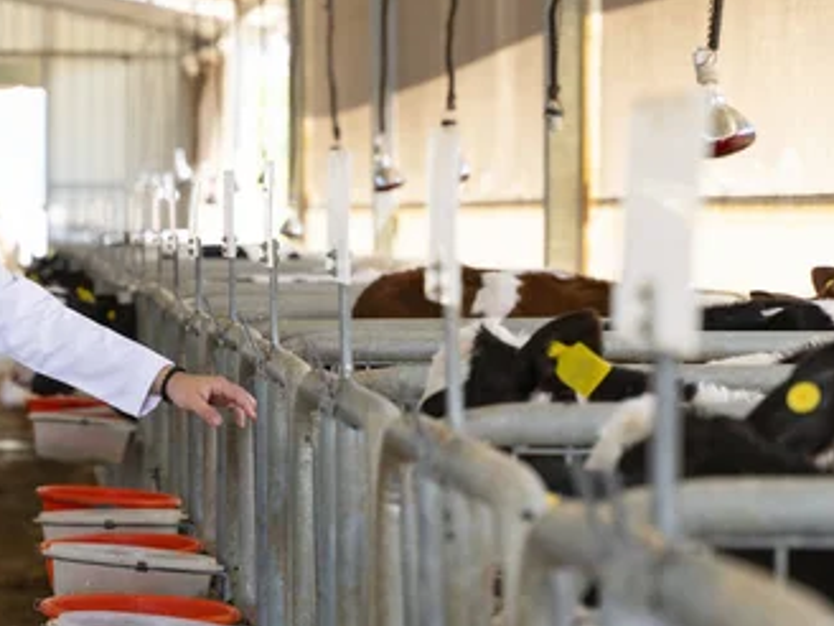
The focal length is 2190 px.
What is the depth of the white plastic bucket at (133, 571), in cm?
458.6
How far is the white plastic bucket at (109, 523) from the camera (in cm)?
523.8
